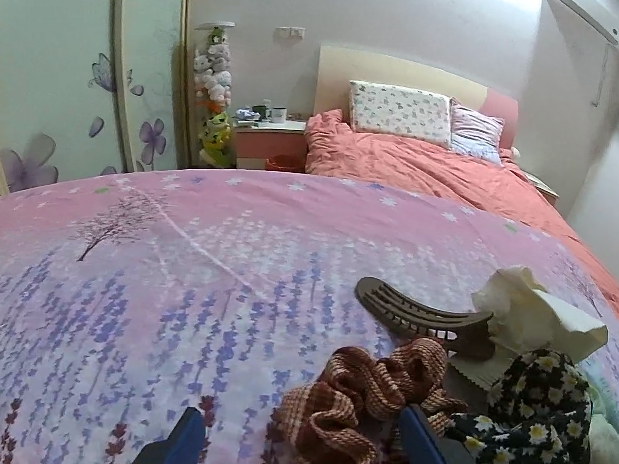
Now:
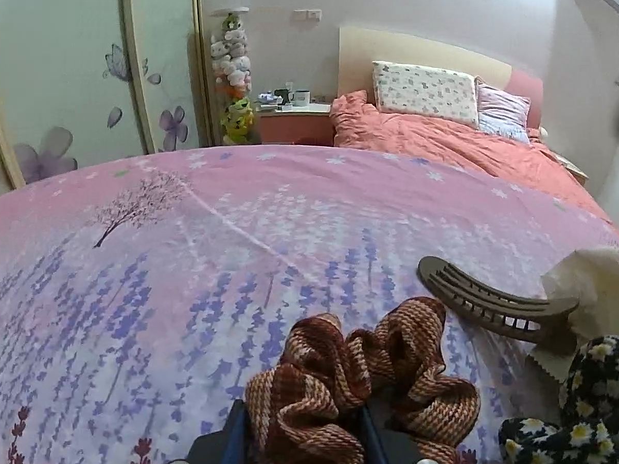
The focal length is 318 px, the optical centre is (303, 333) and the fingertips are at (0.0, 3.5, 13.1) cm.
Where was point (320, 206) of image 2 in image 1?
[277, 231]
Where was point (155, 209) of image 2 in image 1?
[132, 229]
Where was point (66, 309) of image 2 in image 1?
[53, 315]
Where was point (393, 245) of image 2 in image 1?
[337, 266]
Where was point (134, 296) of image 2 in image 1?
[113, 306]
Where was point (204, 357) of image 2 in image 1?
[170, 359]
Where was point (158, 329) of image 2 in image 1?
[133, 335]
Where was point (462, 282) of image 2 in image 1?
[395, 299]
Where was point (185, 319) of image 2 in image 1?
[156, 328]
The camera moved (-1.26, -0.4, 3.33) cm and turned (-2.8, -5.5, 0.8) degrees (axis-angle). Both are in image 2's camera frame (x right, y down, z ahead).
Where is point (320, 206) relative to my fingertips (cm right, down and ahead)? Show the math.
Same point in image 1: (277, 231)
Lens distortion: too large to triangulate
Depth by eye ≈ 23.5 cm
Right of the camera ≈ 1.4 cm
Down from the camera ≈ -10.0 cm
From the fingertips = (right, down, depth) - fingertips = (1.4, -10.0, 23.5) - (0.0, 3.5, 13.1) = (1.4, -13.5, 10.4) cm
Between the fingers? no
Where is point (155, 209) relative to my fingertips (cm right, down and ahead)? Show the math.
Same point in image 1: (132, 229)
Lens distortion: too large to triangulate
Depth by eye ≈ 24.0 cm
Right of the camera ≈ -12.9 cm
Down from the camera ≈ -10.9 cm
From the fingertips = (right, down, depth) - fingertips = (-12.9, -10.9, 24.0) - (0.0, 3.5, 13.1) = (-12.9, -14.4, 10.9) cm
Between the fingers? no
